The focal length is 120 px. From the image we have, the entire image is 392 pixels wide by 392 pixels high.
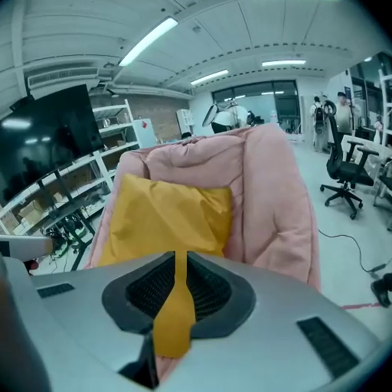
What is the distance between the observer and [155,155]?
413mm

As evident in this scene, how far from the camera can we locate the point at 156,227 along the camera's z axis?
0.824 feet

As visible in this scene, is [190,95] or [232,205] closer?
[232,205]

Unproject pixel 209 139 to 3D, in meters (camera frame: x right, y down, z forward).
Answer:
(0.048, -0.189, 0.372)

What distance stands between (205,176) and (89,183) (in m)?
2.367

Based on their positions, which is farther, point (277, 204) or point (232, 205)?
point (232, 205)

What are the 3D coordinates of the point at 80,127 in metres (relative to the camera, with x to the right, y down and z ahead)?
(-1.023, -0.636, 0.647)

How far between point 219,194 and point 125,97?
379.6 centimetres

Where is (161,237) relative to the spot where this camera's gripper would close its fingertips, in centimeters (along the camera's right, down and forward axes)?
(-5.3, 4.0, 13.6)

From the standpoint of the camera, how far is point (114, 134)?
2151mm

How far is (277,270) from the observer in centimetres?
18.8

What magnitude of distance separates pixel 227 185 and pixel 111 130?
2.679 m

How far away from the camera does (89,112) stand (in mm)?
670

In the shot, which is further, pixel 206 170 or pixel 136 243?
pixel 206 170

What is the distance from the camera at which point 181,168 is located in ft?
1.316

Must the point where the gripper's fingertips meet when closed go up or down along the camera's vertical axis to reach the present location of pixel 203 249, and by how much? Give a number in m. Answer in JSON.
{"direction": "down", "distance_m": 0.067}

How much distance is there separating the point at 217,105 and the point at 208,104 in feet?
10.794

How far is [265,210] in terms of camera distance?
272 millimetres

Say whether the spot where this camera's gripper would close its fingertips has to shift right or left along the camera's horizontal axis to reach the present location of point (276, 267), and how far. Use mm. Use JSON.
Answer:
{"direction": "right", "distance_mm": 190}

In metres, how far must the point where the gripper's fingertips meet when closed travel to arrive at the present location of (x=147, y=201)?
0.208

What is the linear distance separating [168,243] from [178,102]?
5.491 meters

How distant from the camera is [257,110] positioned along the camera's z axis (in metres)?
3.667

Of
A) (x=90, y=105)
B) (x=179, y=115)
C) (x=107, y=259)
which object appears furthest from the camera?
(x=179, y=115)

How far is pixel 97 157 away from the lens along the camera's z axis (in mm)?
1516

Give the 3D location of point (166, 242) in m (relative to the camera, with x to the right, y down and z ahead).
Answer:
(-0.062, 0.102, 0.237)

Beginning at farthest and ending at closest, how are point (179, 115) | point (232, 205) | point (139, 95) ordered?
point (179, 115) > point (139, 95) > point (232, 205)

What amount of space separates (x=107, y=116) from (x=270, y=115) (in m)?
5.203
